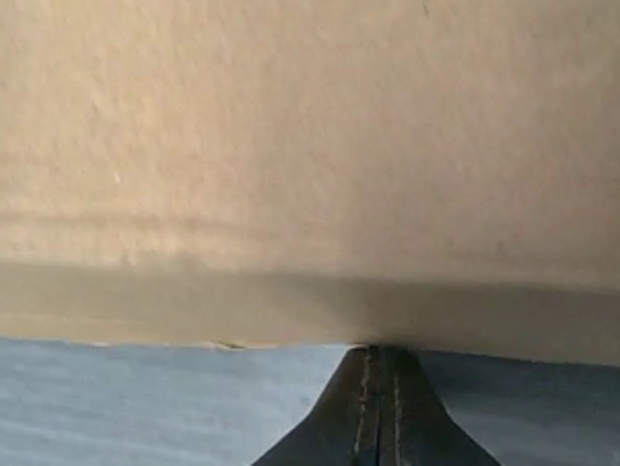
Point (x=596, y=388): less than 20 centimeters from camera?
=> yes
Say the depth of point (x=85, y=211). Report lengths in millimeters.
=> 101
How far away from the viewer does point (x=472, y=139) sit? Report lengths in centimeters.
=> 8.5
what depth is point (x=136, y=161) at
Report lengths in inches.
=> 3.9
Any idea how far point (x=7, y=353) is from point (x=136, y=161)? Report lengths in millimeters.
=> 114
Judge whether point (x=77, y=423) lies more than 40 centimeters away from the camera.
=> no
